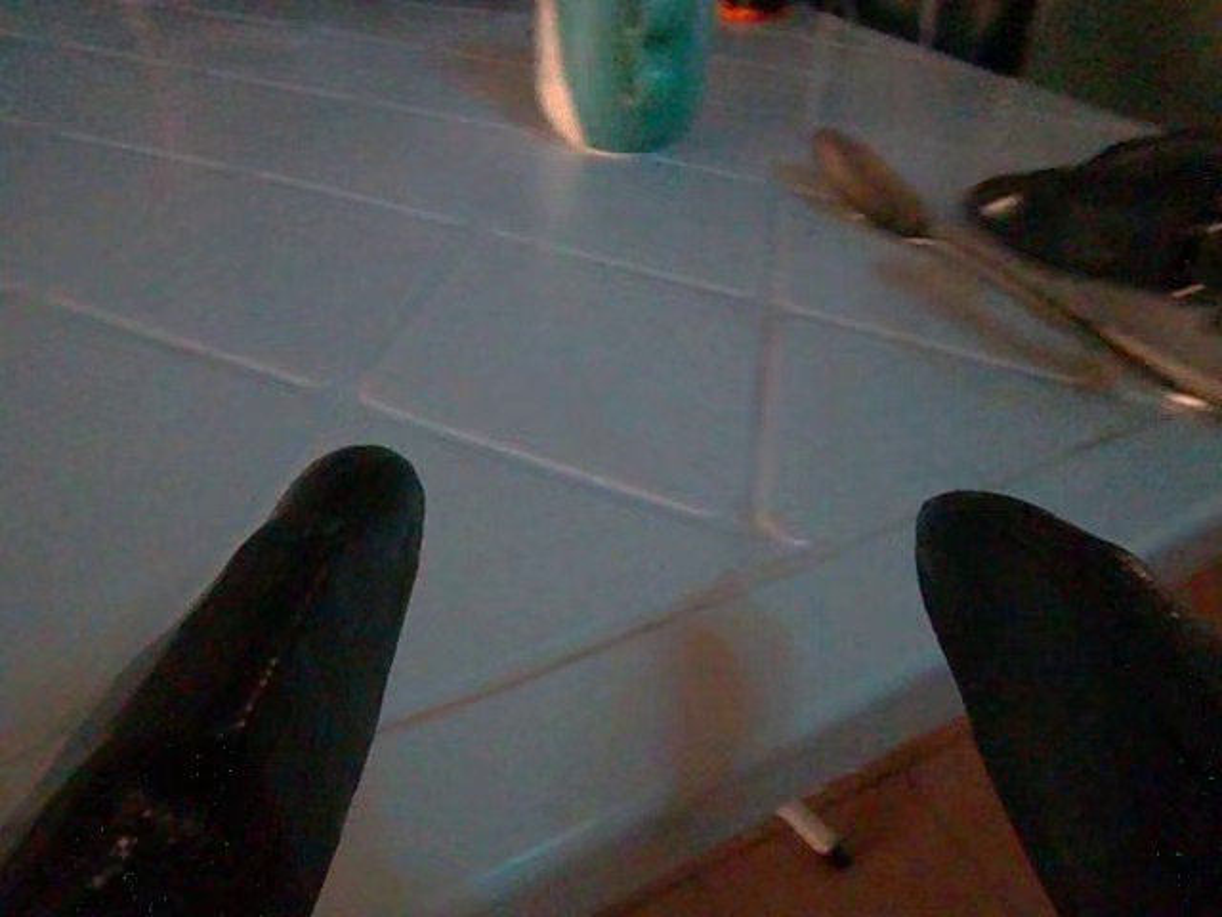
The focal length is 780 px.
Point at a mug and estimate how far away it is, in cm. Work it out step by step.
Location: (623, 69)
Edges: (535, 77), (703, 77)
Span in pixels = 703 − 535 = 168 px
Actual span ≈ 7.2 cm
Distance = focal length × actual span / span in pixels = 780 × 7.2 / 168 = 33.4 cm
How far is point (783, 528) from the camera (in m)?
0.171
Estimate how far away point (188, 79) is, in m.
0.394
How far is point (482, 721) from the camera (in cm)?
13.0
